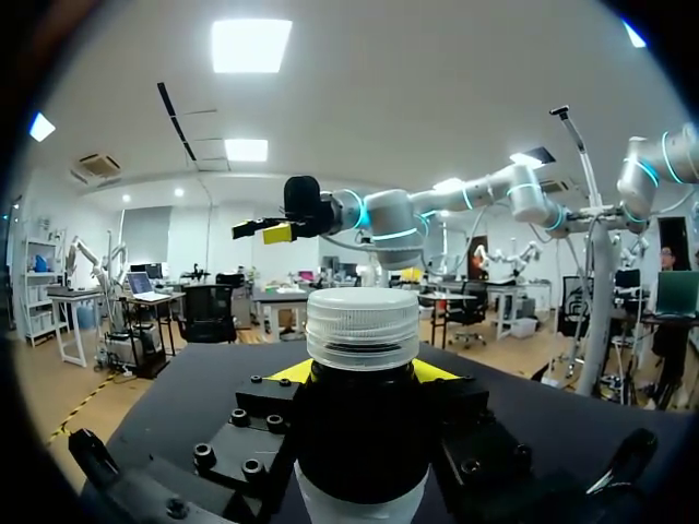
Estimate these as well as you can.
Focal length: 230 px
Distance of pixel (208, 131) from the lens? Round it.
around 182 centimetres

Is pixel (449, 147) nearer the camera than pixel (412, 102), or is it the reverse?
pixel (412, 102)

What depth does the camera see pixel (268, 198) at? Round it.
around 416 centimetres

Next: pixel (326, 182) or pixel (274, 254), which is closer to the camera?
pixel (326, 182)

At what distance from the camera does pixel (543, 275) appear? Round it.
around 401 centimetres

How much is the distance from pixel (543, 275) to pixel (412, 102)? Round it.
around 470 centimetres

